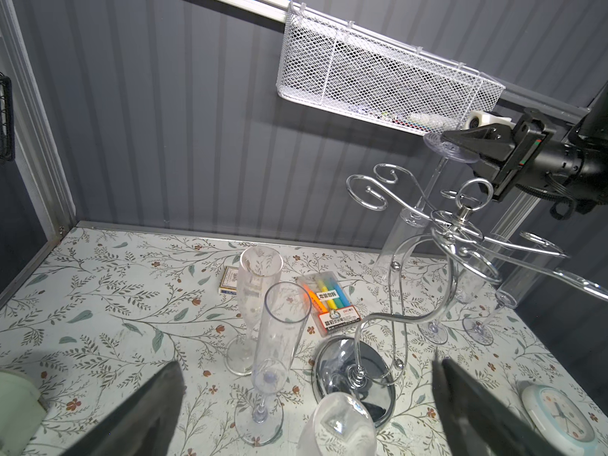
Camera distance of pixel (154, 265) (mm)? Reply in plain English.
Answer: From the viewpoint of this photo, pixel (154, 265) is 540 mm away.
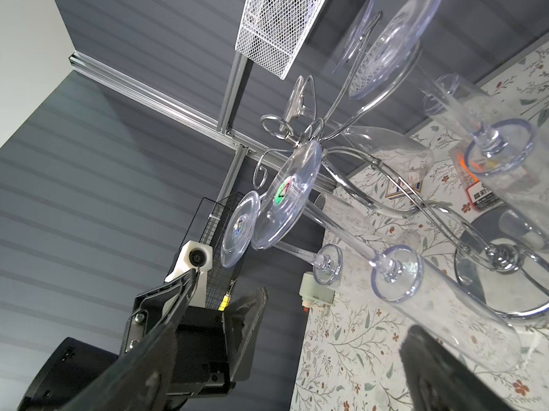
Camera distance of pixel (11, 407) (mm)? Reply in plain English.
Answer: From the viewpoint of this photo, pixel (11, 407) is 574 mm away.
